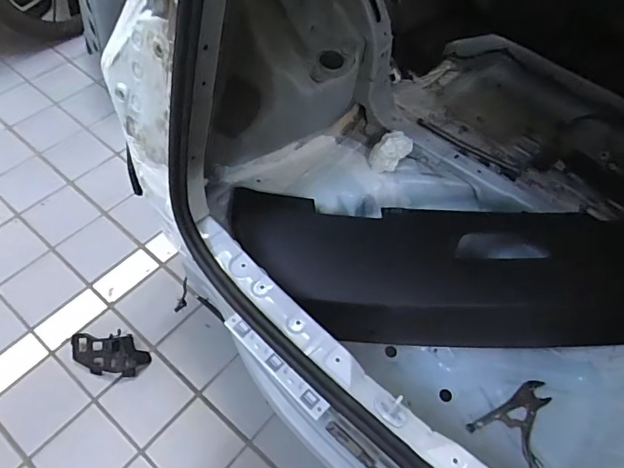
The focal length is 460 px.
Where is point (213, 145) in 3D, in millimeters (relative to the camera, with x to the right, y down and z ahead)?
(-242, -218, 1140)

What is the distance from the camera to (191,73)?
73.9 centimetres

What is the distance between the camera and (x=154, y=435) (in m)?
1.331

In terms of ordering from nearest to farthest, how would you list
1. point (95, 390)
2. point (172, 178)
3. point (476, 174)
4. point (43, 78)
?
point (172, 178), point (476, 174), point (95, 390), point (43, 78)

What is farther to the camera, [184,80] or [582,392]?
[582,392]

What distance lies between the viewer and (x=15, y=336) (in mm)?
1459

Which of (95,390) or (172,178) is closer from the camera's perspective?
(172,178)

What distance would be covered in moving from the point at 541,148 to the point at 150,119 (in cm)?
111.7

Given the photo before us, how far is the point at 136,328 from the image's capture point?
1.507 metres

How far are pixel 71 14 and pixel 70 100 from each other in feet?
1.692

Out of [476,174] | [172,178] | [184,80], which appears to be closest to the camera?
[184,80]

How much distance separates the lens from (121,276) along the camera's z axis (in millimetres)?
1603

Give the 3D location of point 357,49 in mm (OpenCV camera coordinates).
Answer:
(115, -468, 1170)

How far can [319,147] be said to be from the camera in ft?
4.185

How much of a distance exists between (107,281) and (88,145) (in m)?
0.669

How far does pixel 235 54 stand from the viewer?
1034mm

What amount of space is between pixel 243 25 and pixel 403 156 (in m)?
0.544

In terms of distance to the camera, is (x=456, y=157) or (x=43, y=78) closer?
(x=456, y=157)

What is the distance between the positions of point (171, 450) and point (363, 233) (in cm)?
83.4

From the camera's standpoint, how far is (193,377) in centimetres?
147.1

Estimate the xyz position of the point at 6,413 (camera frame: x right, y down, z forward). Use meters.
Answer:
(-0.892, 0.523, 1.349)

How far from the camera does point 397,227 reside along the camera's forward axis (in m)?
1.113

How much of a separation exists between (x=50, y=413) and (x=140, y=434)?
0.279 meters
